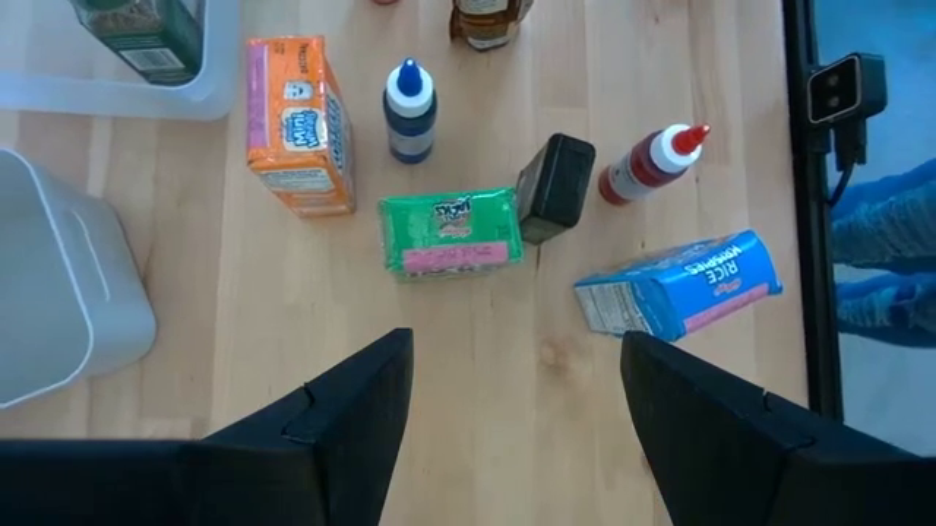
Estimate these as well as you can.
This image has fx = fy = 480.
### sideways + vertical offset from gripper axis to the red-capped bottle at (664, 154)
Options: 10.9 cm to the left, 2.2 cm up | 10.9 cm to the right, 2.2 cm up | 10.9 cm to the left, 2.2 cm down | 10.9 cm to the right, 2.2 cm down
10.9 cm to the right, 2.2 cm up

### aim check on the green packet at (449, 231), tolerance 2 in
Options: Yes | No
Yes

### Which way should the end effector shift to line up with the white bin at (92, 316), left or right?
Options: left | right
left

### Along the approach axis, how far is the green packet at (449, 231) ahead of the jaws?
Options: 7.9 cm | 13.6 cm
13.6 cm

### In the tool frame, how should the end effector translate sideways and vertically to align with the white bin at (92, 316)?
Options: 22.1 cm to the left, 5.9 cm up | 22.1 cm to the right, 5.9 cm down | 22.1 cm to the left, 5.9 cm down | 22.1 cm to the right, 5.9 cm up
22.1 cm to the left, 5.9 cm down

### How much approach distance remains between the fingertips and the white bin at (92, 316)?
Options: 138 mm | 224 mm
138 mm

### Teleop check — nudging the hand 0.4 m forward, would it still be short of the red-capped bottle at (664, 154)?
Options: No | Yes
No

